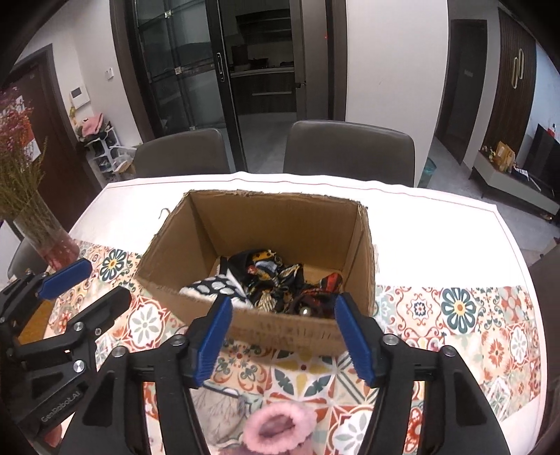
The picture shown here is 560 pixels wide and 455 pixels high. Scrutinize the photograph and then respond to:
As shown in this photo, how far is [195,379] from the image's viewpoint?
0.203 ft

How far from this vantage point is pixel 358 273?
225 mm

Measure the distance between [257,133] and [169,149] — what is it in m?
2.235

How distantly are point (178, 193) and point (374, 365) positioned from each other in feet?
1.993

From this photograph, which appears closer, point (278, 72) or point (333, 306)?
point (333, 306)

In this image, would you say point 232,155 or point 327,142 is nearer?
point 327,142

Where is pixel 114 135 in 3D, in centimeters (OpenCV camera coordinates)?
(-147.3, -92.5, 128.5)

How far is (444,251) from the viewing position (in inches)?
14.05

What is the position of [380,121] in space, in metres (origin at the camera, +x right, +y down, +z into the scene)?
(0.584, -0.717, 1.060)

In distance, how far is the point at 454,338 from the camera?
0.244 meters

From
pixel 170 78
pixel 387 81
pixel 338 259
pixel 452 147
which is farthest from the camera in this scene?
pixel 452 147

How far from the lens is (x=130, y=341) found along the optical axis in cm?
28.2

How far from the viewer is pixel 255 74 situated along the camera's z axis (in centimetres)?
236.2

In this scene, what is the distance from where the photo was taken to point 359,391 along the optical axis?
227mm

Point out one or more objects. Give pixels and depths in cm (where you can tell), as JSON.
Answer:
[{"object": "black-and-white spotted cloth", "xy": [213, 288], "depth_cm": 28.6}, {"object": "tile-pattern runner", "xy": [472, 321]}, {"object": "open cardboard box", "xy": [280, 329], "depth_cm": 17.9}, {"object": "black patterned scarf", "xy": [273, 280], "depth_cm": 29.0}, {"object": "red patterned cloth", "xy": [331, 281], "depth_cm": 28.7}]

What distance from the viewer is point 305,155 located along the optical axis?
1.834 feet

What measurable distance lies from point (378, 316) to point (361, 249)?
5.49 inches

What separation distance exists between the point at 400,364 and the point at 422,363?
12 mm
